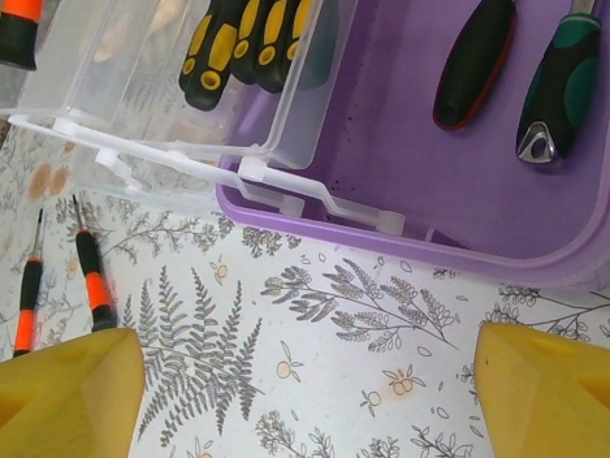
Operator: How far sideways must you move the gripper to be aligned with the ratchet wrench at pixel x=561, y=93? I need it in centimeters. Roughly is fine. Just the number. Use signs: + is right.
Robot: +10
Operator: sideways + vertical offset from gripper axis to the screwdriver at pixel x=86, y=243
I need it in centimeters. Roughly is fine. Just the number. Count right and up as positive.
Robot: (-17, -15)
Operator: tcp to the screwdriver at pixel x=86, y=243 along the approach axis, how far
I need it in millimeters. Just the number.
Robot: 255
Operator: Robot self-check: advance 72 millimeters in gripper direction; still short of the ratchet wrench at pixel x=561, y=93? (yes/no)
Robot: Yes.
